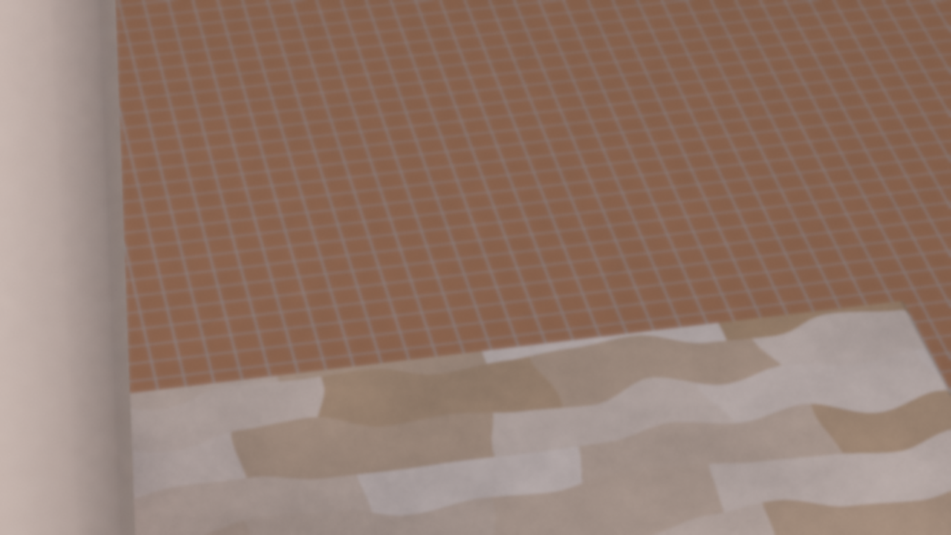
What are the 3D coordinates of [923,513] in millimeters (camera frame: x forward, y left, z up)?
(1123, -145, -79)

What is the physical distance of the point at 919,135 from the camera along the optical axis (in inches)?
104.72

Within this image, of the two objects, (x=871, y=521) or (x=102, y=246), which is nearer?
(x=102, y=246)

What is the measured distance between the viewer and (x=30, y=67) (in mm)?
638

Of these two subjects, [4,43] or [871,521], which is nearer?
[4,43]

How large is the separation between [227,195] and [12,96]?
1946 millimetres

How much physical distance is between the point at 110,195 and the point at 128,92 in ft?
6.661

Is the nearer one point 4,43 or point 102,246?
point 4,43

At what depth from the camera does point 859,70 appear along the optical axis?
2.732 metres

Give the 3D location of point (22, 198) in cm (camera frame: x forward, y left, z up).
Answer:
(65.3, 8.5, 1.3)

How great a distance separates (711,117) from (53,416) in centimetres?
201.2

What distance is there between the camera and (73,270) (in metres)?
0.671

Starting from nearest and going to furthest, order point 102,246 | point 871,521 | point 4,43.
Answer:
1. point 4,43
2. point 102,246
3. point 871,521

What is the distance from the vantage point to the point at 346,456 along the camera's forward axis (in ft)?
3.748

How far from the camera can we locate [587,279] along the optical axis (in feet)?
8.212

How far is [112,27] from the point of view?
662 mm

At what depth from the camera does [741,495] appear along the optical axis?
1129 millimetres

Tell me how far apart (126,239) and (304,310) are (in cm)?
15.7

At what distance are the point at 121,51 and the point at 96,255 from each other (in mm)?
2081

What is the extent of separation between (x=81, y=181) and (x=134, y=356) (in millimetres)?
1769

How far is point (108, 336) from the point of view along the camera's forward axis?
0.691 meters

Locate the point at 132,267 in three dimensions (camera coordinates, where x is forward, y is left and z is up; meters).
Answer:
(2.508, 0.247, 0.000)

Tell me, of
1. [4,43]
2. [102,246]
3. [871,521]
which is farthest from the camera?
[871,521]
